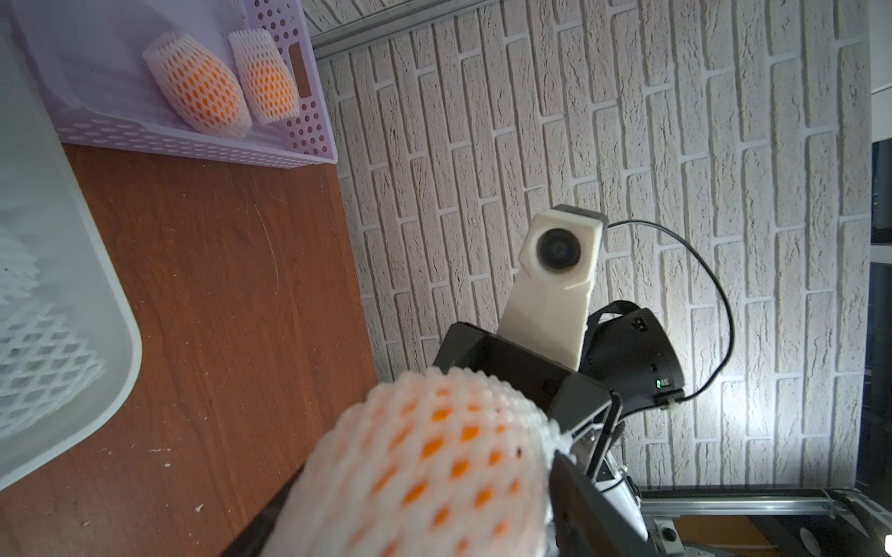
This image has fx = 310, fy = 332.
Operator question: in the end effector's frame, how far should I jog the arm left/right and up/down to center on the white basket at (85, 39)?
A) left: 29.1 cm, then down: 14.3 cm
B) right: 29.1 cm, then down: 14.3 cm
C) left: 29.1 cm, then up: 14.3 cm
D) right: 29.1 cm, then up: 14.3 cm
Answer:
C
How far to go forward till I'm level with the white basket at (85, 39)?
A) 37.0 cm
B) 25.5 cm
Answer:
B
